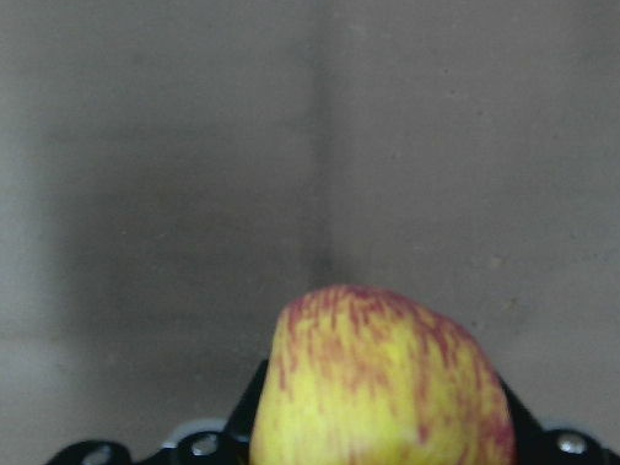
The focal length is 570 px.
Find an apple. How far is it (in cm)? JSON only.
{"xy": [383, 406], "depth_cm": 10.9}
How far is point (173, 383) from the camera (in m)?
0.168
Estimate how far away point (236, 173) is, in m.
0.155
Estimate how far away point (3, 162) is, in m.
0.156
